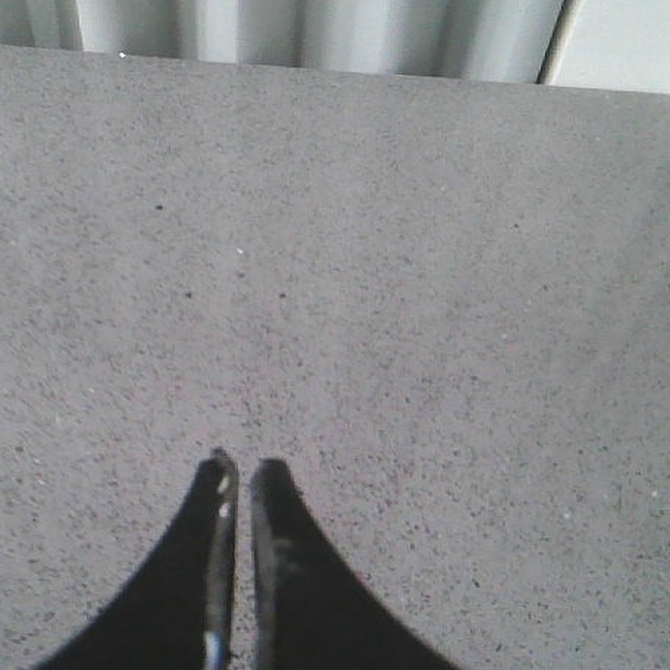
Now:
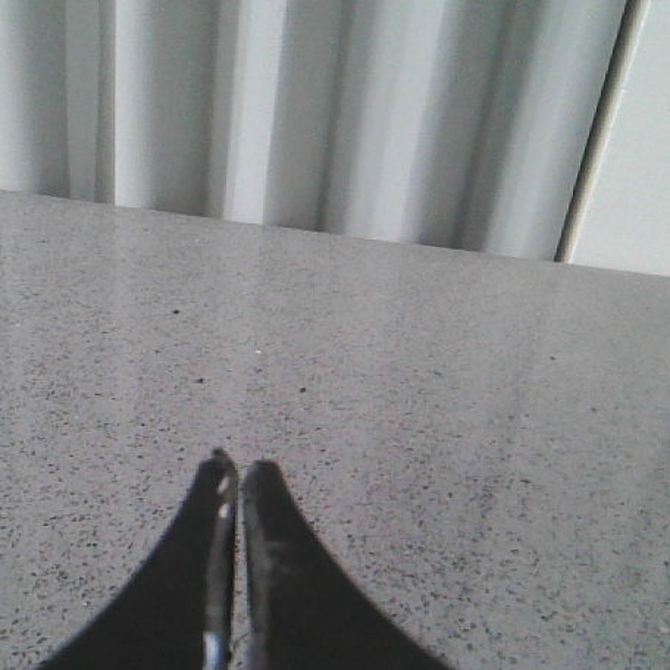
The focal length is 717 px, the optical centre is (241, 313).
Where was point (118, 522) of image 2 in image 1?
[131, 459]
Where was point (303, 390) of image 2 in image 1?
[282, 295]
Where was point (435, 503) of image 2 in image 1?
[394, 410]
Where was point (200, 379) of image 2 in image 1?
[189, 293]
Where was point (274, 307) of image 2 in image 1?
[252, 189]
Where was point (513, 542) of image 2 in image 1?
[456, 444]
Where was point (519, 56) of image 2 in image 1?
out of view
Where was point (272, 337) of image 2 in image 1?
[252, 230]
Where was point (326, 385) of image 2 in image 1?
[304, 287]
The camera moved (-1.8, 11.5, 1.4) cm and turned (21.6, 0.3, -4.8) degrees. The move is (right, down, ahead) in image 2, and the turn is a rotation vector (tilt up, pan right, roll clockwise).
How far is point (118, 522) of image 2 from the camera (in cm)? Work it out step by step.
Same point in image 1: (131, 459)
Lens distortion: small
Without the rotation = (131, 459) rotated by (-21.6, -0.3, 4.8) degrees = (82, 768)
Parallax in y = 768 - 522 = 246 px
Pixels from centre = 768 - 313 = 455 px
Depth = (focal length · move down - pixels from centre · move ahead) / parallax = (717 · 11.5 - 455 · 1.4) / 246 = (8245.5 - 637) / 246 = 7608.5 / 246 = 30.9 cm
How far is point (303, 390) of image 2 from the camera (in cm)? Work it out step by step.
Same point in image 1: (282, 295)
Lens distortion: small
Without the rotation = (282, 295) rotated by (-21.6, -0.3, 4.8) degrees = (270, 580)
Parallax in y = 580 - 390 = 190 px
Pixels from centre = 580 - 313 = 267 px
Depth = (focal length · move down - pixels from centre · move ahead) / parallax = (717 · 11.5 - 267 · 1.4) / 190 = (8245.5 - 373.8) / 190 = 7871.7 / 190 = 41.4 cm
